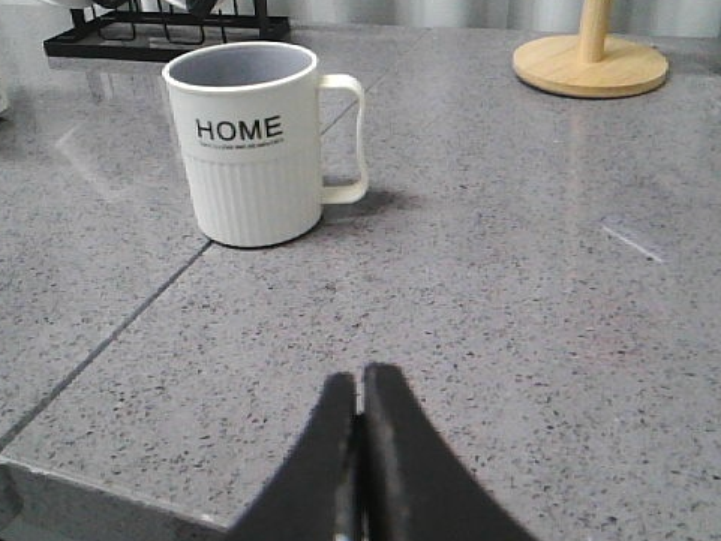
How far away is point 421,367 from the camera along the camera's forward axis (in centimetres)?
32.9

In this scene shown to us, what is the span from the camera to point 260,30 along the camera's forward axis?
749mm

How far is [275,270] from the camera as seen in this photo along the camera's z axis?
1.304 ft

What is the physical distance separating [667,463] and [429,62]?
0.480 m

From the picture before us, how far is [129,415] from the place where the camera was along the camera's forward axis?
313 mm

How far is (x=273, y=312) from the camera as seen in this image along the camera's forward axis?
0.367 metres

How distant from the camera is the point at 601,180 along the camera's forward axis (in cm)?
46.9

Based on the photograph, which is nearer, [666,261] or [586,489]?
[586,489]

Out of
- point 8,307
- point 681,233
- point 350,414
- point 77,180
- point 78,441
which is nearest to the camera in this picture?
point 350,414

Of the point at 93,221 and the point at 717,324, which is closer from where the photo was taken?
the point at 717,324

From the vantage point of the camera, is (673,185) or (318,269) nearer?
(318,269)

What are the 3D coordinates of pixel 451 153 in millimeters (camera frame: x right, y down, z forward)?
(64, -82, 512)

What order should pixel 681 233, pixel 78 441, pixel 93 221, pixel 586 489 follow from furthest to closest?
pixel 93 221
pixel 681 233
pixel 78 441
pixel 586 489

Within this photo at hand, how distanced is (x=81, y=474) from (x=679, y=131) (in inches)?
17.52

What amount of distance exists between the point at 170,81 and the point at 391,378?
0.303 meters

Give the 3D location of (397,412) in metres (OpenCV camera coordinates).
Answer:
(0.005, 0.019, 0.098)

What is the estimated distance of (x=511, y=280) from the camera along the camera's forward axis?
0.381m

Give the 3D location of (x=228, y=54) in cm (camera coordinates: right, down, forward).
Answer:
(-7.6, -12.4, 41.7)

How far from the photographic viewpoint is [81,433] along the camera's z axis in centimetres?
30.6

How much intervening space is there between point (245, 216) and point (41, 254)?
12.2 centimetres

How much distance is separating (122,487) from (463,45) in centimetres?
55.9

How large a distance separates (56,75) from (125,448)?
501 millimetres

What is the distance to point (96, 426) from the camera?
309 mm
